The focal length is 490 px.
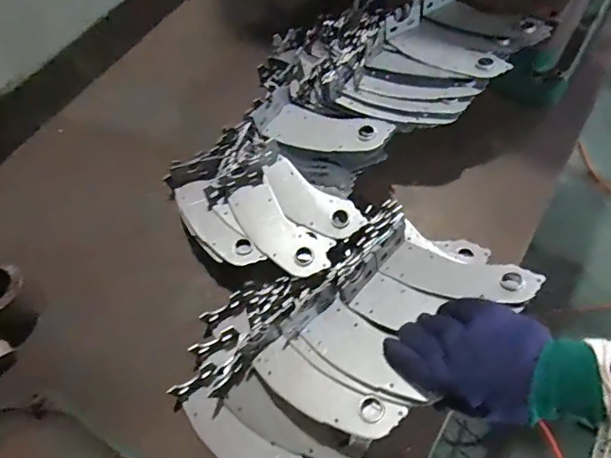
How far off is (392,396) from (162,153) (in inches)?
24.06

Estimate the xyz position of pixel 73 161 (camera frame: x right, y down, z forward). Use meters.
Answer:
(-0.407, -0.118, 0.852)

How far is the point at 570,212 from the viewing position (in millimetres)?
1490

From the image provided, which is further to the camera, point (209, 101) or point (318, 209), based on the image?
point (209, 101)

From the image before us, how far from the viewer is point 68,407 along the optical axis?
56.2cm

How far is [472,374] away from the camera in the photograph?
438mm

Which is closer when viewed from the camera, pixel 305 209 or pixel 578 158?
pixel 305 209

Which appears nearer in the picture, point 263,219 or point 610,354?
point 610,354

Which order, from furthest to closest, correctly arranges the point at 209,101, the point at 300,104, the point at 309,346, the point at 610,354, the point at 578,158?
the point at 578,158 > the point at 209,101 > the point at 300,104 > the point at 309,346 > the point at 610,354

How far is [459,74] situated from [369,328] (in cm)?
37.5

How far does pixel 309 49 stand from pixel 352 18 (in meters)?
0.09

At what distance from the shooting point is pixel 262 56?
899mm

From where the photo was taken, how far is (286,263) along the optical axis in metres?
0.62

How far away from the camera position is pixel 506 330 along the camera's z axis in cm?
42.9

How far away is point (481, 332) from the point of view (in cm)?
44.3

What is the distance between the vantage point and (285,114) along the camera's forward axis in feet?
2.30

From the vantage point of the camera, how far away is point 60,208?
0.82m

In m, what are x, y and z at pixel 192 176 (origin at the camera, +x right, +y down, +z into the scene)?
(-0.164, -0.076, 0.704)

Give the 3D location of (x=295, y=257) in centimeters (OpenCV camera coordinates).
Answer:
(-1.2, 3.6, 62.4)

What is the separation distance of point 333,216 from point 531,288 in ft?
0.83

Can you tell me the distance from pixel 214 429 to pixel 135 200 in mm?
458

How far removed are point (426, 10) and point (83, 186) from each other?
25.25 inches

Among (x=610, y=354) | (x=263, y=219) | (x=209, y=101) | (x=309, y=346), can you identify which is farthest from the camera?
(x=209, y=101)
